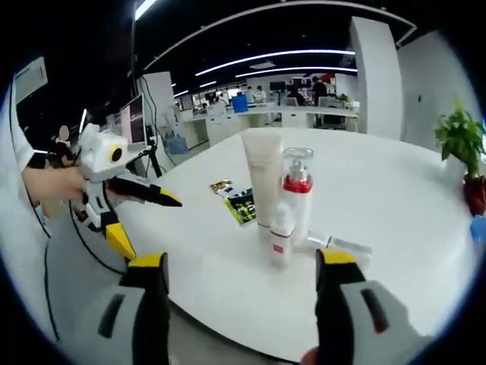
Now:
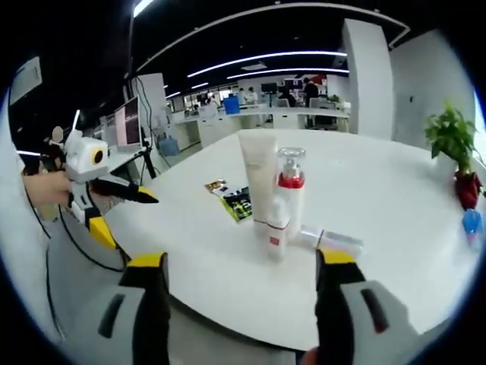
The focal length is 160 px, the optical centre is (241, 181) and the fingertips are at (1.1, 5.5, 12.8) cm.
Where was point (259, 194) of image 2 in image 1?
[263, 196]
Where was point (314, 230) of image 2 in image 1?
[321, 236]
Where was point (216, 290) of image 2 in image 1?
[216, 296]
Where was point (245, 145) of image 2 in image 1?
[249, 145]
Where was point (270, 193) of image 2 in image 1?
[275, 196]
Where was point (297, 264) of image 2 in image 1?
[302, 271]
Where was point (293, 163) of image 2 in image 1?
[300, 165]
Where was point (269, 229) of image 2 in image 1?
[273, 236]
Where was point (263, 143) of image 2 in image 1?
[269, 143]
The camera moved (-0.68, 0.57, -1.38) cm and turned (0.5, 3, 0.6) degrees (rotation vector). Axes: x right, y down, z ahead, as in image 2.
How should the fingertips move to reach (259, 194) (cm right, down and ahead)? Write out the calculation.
In image 1: (263, 196)
Lens distortion: small
Corrected for the turn = (263, 196) rotated by (-0.5, -3, -0.6) degrees = (255, 197)
Shift in x = 255 - 259 = -4 px, too small to triangulate
Estimated depth ≈ 25.7 cm
Right of the camera = (x - centre x) * depth / focal length = (259 - 241) * 25.7 / 160 = 2.9 cm
Down from the camera = (y - centre y) * depth / focal length = (194 - 181) * 25.7 / 160 = 2.1 cm
From the fingertips = (right, down, depth) - fingertips = (2.9, 2.1, 25.7) - (1.1, 5.5, 12.8) = (1.8, -3.4, 12.9) cm
Is that point where the fingertips would close? no
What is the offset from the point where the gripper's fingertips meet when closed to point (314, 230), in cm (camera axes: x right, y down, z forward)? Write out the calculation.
In image 1: (321, 236)
Lens distortion: too large to triangulate
Estimated depth ≈ 25.7 cm
Right of the camera ≈ 13.0 cm
Down from the camera ≈ 8.7 cm
From the fingertips = (right, down, depth) - fingertips = (13.0, 8.7, 25.7) - (1.1, 5.5, 12.8) = (11.9, 3.2, 12.9) cm
Is that point where the fingertips would close? no
